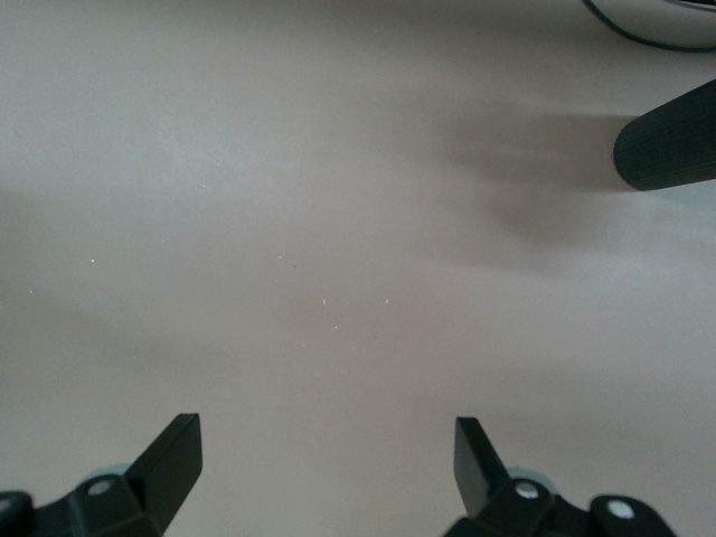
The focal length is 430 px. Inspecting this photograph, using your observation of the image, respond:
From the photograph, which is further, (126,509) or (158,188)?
(158,188)

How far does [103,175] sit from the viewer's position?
596 mm

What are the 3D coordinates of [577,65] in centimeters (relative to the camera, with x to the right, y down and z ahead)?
(27.8, -26.3, 55.0)

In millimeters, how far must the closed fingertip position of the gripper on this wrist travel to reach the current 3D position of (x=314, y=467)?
496

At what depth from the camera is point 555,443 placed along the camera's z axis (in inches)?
23.01

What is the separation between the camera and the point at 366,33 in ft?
1.847

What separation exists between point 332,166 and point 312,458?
1.328ft

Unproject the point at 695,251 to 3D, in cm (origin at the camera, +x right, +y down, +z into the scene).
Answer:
(43.5, -2.5, 55.8)

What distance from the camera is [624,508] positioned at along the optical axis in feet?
0.310

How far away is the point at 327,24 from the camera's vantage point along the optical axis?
1.854 ft

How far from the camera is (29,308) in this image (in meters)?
0.615

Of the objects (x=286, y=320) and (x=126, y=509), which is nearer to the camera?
(x=126, y=509)

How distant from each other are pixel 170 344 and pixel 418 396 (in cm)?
35.4

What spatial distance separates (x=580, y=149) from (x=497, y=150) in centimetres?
10.6

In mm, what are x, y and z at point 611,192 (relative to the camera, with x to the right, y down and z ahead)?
(326, -101, 559)

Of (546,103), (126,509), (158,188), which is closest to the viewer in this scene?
(126,509)

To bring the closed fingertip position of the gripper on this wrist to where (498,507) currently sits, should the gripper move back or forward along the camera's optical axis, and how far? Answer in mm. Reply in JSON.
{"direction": "back", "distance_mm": 65}

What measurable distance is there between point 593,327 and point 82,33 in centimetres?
79.6

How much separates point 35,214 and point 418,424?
0.613 m

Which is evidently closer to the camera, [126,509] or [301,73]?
[126,509]

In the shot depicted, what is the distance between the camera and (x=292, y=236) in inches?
23.07

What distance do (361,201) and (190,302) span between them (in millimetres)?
275

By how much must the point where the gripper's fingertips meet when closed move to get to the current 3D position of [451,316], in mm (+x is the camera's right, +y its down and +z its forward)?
(132, 2, 417)

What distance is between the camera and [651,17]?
540mm

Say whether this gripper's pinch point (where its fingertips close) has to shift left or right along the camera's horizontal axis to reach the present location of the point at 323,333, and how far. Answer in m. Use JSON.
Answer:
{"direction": "left", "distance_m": 0.040}

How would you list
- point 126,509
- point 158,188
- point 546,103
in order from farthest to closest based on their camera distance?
point 158,188 > point 546,103 > point 126,509

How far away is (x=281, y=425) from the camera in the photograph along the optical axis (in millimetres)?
605
